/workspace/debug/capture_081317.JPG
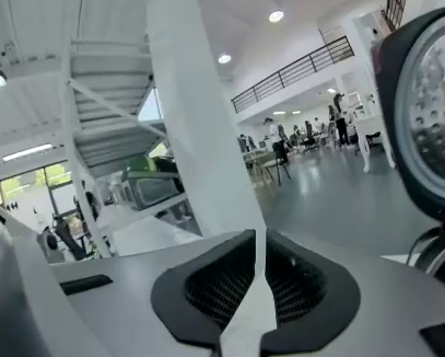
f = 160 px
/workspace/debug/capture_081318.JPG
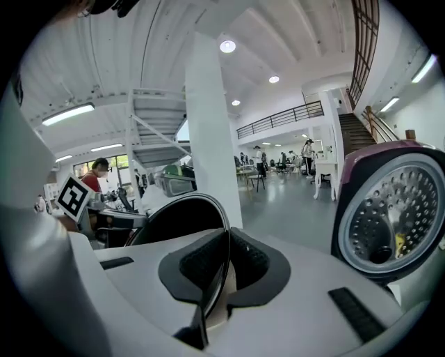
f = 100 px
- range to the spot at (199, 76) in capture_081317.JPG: 2.3 feet
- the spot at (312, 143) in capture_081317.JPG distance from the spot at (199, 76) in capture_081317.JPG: 17.3 feet
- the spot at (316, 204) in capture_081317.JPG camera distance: 6.2 feet
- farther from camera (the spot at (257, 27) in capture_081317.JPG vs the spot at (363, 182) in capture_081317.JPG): The spot at (257, 27) in capture_081317.JPG
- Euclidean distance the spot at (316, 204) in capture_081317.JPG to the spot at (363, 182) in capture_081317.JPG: 2.5 feet
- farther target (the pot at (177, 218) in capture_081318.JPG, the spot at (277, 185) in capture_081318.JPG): The spot at (277, 185) in capture_081318.JPG
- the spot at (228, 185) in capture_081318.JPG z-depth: 2.5 feet
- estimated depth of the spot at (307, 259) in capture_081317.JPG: 0.2 feet
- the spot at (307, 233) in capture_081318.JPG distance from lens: 3.8 feet
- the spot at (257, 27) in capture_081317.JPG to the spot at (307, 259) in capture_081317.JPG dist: 25.0 feet
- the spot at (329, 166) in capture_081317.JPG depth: 9.4 feet
